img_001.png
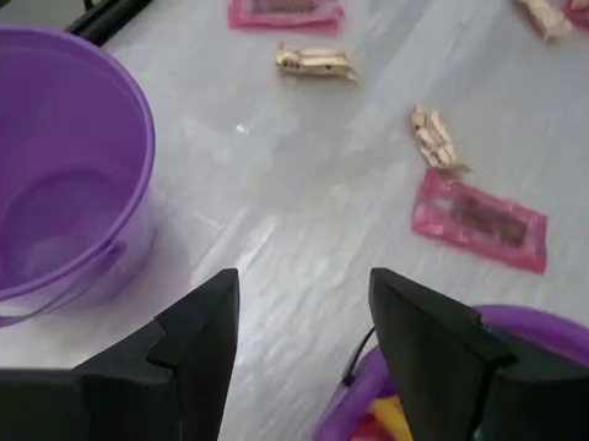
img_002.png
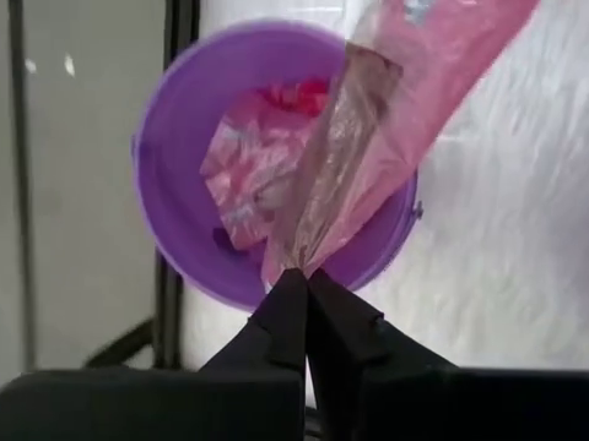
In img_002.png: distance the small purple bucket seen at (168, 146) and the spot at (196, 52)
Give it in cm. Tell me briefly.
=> My estimate is 5.9 centimetres.
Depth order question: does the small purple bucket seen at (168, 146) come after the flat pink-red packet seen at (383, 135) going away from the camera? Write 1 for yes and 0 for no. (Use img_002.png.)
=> 1
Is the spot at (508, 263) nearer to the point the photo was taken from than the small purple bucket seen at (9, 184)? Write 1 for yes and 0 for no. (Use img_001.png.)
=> 0
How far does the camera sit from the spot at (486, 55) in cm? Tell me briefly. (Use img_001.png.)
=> Its depth is about 40.9 centimetres.
